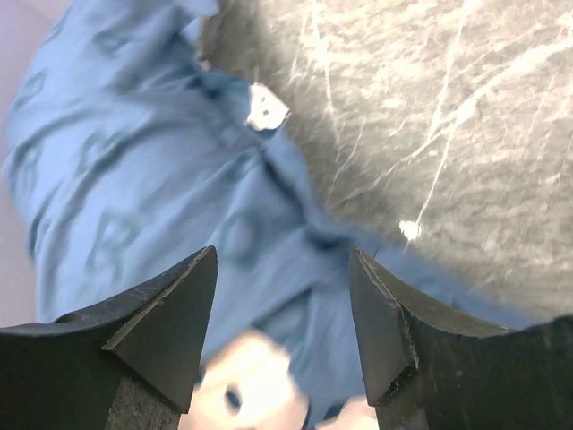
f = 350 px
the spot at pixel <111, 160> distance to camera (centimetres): 30
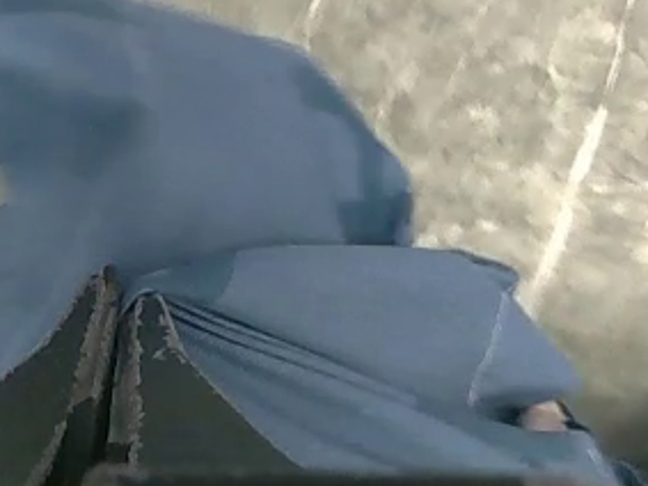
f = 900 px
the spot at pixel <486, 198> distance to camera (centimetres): 37
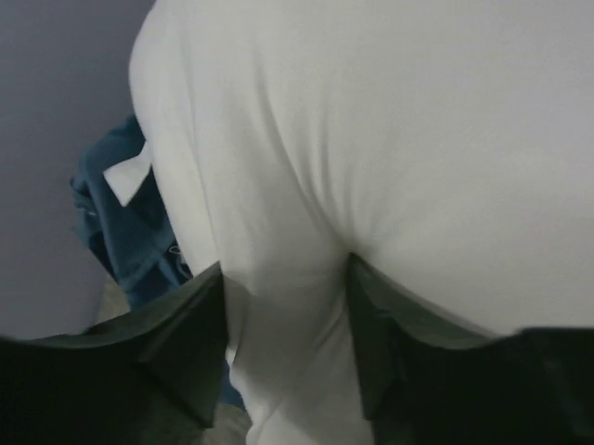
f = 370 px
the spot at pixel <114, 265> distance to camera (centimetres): 37
